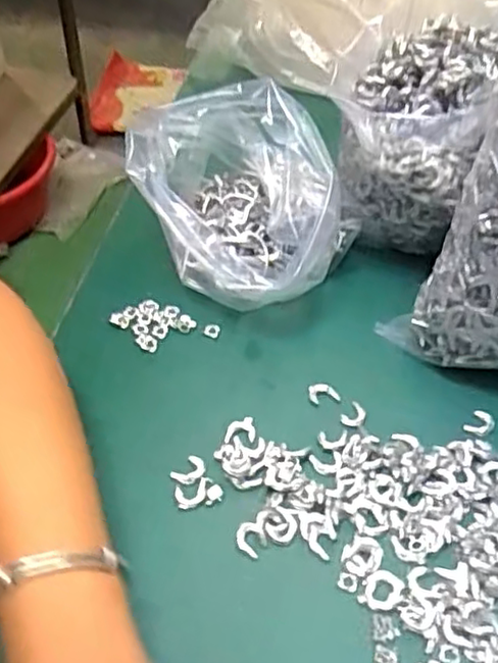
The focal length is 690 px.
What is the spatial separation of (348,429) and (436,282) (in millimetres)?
104

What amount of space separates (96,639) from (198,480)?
0.448 ft

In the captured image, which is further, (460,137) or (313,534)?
(460,137)

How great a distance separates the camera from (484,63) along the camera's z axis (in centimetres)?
44.8

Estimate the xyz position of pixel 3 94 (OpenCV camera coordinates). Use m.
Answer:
(-0.588, -0.566, 1.680)

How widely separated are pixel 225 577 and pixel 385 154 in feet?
0.933

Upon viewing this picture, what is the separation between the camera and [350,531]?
1.194ft

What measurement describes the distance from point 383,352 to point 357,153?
0.139 metres

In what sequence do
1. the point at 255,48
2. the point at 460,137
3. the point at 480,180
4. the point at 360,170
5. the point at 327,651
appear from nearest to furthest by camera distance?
the point at 327,651, the point at 480,180, the point at 460,137, the point at 360,170, the point at 255,48

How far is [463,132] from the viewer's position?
44.2cm

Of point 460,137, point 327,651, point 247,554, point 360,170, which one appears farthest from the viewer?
point 360,170

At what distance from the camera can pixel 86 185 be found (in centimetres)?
182.8

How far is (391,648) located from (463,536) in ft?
0.249

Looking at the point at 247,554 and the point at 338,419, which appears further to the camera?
the point at 338,419

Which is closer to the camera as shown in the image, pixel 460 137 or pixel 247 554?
pixel 247 554

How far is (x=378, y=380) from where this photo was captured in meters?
0.446

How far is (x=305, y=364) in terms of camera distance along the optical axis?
0.456 meters

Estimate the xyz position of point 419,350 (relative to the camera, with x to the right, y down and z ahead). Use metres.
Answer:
(0.113, 0.013, 0.458)

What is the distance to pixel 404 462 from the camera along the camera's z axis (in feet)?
1.296

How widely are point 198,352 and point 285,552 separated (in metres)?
0.152

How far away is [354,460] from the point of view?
393 millimetres

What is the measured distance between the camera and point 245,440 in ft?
1.332

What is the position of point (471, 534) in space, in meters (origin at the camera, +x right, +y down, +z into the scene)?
(0.119, 0.109, 0.365)
